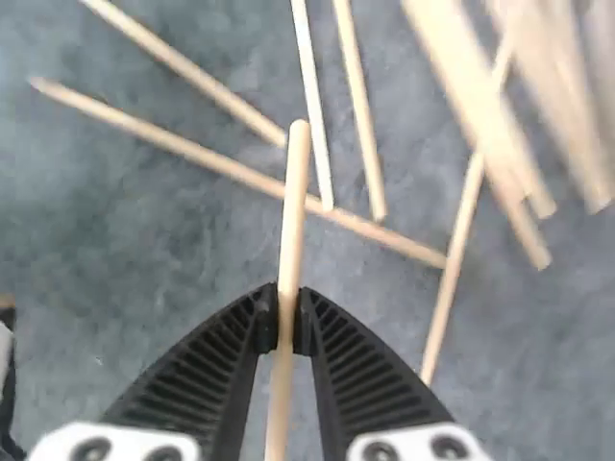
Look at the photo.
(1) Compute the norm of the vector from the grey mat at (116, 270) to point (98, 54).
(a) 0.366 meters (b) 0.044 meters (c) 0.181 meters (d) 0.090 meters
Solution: d
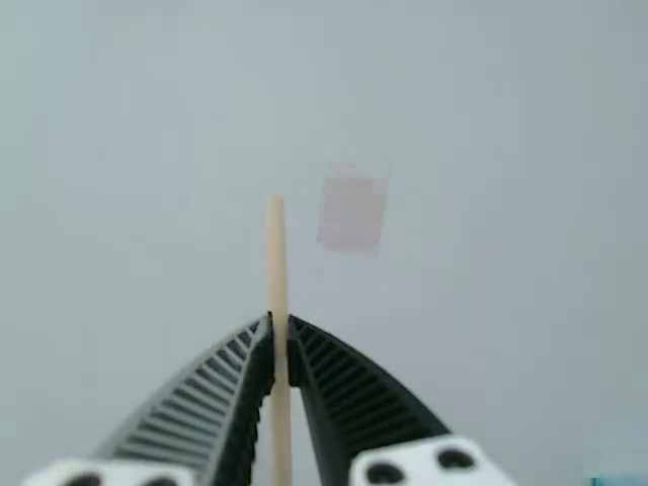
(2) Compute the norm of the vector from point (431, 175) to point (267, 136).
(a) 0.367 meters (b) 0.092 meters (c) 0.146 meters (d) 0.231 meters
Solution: c
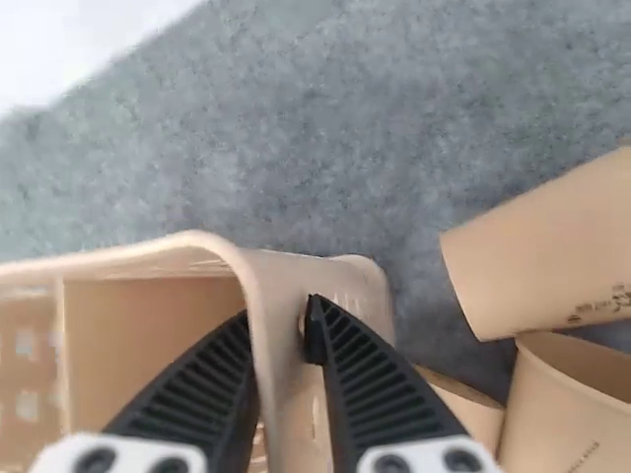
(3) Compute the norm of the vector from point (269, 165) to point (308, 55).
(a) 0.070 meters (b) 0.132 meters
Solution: a
